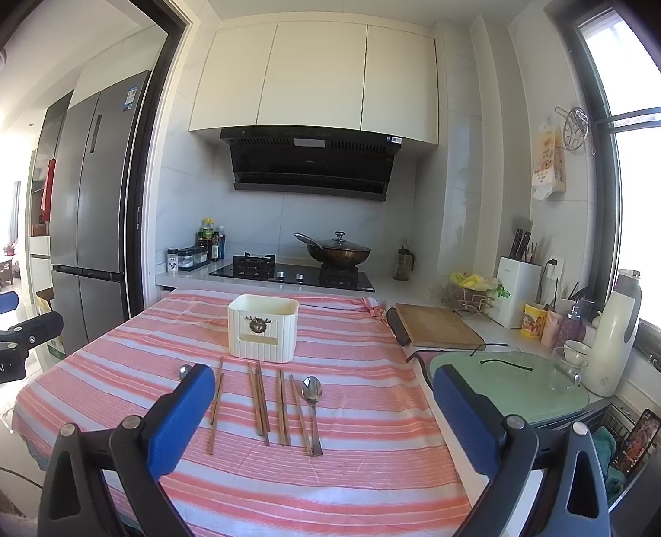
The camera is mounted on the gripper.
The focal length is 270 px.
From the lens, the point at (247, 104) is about 111cm away.
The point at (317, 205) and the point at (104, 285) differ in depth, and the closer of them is the point at (104, 285).
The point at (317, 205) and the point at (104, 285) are 130cm apart.
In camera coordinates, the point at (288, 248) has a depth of 162cm.
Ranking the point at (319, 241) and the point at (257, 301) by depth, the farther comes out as the point at (319, 241).
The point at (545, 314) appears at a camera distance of 68cm.
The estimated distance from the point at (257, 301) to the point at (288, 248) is 95cm.
